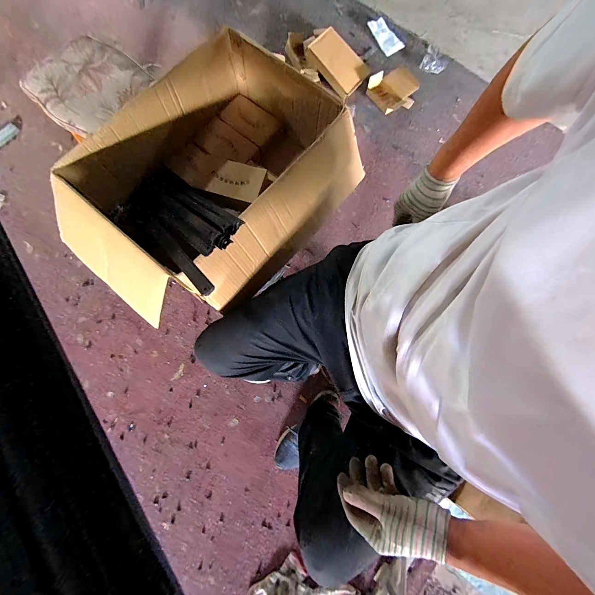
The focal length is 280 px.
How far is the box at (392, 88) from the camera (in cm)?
126.9
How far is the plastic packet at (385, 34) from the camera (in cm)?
136.3
